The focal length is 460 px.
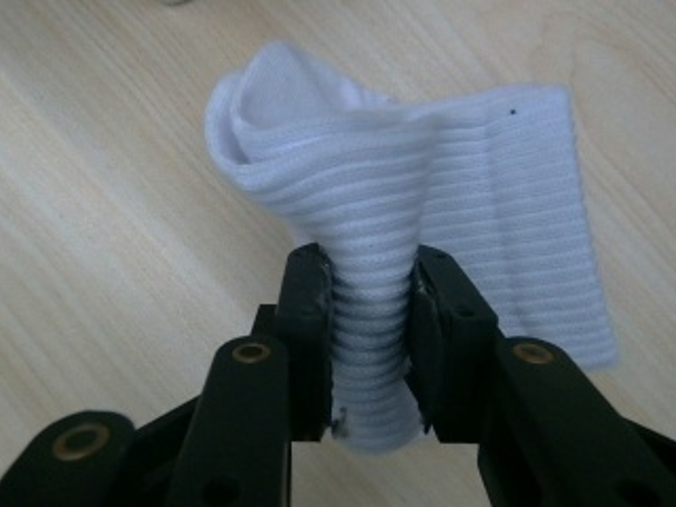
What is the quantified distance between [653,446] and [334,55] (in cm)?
13.4

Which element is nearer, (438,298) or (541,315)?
(438,298)

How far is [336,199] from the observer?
91mm

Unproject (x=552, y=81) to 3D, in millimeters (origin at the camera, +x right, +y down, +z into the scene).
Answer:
(70, -57, 151)

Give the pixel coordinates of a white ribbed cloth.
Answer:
[429, 191]

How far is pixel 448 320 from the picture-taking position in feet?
0.25

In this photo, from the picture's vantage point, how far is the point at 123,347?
0.15 metres

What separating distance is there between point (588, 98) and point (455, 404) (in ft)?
0.40

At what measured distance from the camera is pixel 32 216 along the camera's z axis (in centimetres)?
14.8

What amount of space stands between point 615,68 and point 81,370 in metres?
0.20

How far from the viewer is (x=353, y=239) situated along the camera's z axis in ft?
0.31

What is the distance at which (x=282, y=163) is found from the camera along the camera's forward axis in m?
0.09

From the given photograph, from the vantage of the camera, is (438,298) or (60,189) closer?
(438,298)

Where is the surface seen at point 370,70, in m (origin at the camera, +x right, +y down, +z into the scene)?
(0.011, -0.060, 0.151)

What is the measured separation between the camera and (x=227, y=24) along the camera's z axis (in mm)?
151

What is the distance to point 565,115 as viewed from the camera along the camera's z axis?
0.412 feet

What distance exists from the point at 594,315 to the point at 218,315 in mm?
112

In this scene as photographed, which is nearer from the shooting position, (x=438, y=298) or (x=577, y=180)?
(x=438, y=298)
